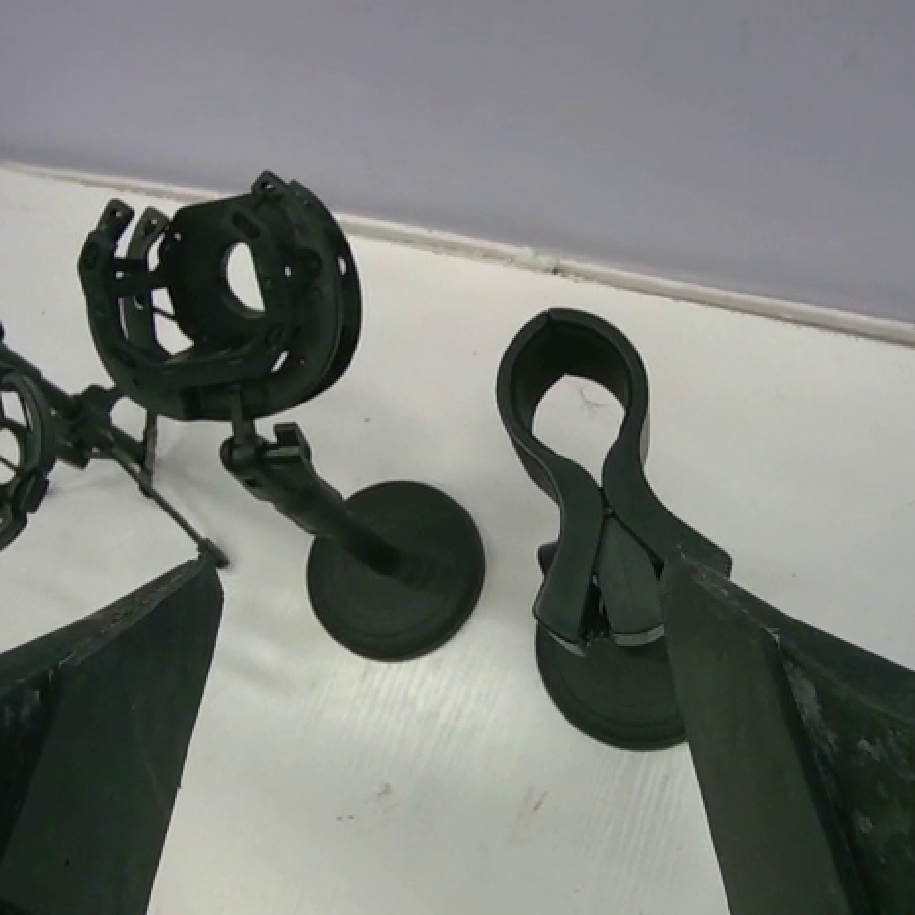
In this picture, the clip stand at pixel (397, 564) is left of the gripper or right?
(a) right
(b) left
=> b
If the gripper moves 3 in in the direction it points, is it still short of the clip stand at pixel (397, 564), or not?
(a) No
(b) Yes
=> b
